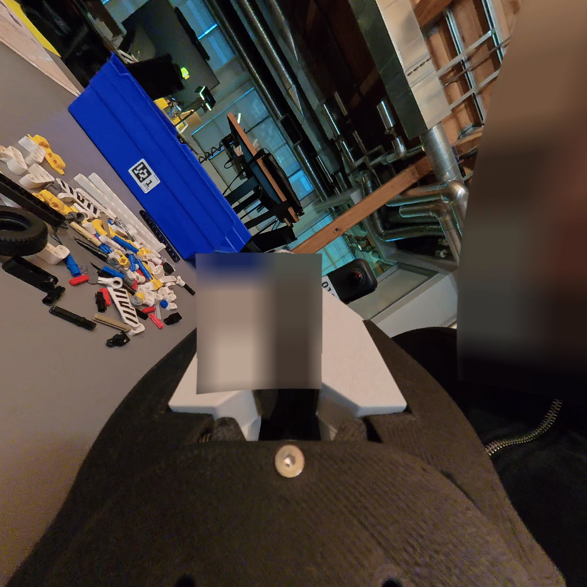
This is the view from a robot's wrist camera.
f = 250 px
Looking at this photo, is the surface at (106, 208) or the surface at (335, 383) farther from where the picture was taken?
The surface at (106, 208).

between the surface at (481, 402) and the surface at (444, 251) which is further from camera
The surface at (444, 251), by depth.

distance from camera to the surface at (404, 212) in meters?
I'd estimate 3.1 metres.

how far away is the surface at (335, 383) from the surface at (444, 251)
Use meters.
Straight line: 3.9 metres.

Which has the lower depth value, the surface at (137, 59) or the surface at (432, 249)?
It looks like the surface at (137, 59) is nearer.

Give the 3D distance separating the surface at (481, 402) and the surface at (106, 208). Use meters.
They're about 0.4 metres apart.

